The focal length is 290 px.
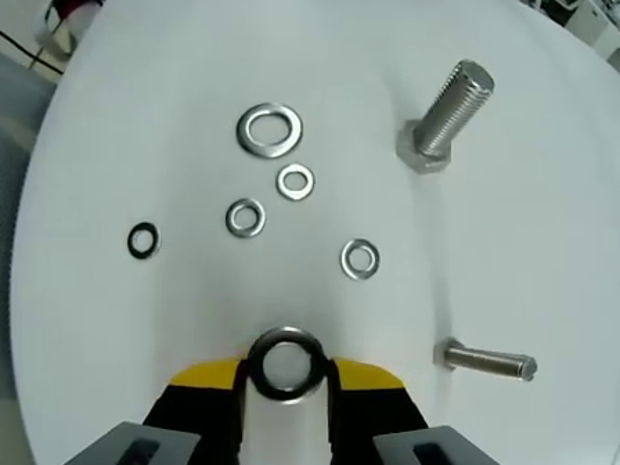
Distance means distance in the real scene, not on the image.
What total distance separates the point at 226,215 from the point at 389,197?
0.267 ft

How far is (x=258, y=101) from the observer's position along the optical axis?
0.508 feet

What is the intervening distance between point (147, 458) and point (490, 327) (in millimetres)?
161

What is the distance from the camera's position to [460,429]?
116 millimetres

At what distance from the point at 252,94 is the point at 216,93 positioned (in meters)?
0.02

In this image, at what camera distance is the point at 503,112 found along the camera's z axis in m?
0.18

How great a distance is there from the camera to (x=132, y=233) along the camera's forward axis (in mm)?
128

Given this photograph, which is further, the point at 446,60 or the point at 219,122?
the point at 446,60

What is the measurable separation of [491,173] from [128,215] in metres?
0.21

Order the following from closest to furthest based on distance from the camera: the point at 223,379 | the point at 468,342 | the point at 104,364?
the point at 223,379 < the point at 104,364 < the point at 468,342

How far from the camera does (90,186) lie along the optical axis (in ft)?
0.43

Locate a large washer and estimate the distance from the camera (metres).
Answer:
(287, 336), 0.123 metres

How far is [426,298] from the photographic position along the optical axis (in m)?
0.13

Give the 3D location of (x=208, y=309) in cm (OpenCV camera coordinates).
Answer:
(-4.5, 3.5, 12.3)

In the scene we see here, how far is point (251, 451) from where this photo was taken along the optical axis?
10.6 cm

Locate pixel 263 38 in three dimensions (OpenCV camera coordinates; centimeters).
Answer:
(-2.8, -13.7, 17.2)

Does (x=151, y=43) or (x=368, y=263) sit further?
(x=151, y=43)

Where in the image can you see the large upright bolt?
[439,125]

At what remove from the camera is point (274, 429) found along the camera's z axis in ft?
0.36
